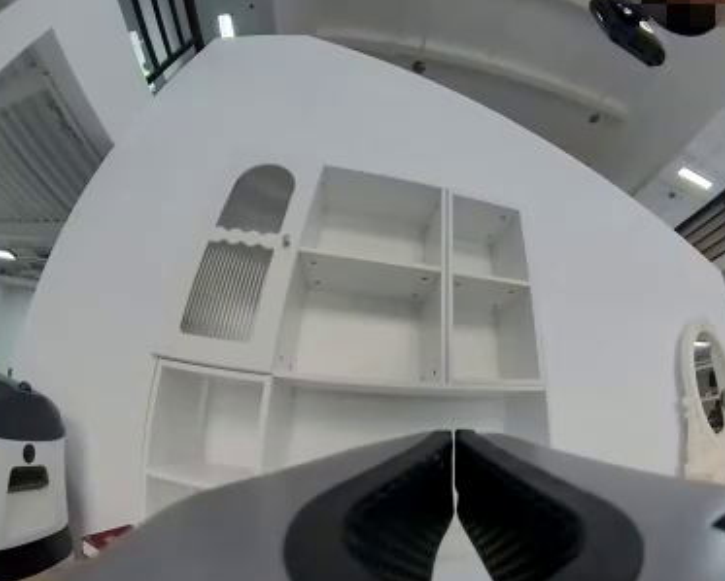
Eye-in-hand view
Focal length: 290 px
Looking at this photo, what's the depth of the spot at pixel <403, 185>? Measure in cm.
93.5
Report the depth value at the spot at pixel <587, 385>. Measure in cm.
85.8
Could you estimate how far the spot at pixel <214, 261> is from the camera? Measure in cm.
75.4
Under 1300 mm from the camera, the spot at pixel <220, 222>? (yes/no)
Yes
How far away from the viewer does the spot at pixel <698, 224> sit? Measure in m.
2.308
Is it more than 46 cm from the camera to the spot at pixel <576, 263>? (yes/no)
Yes
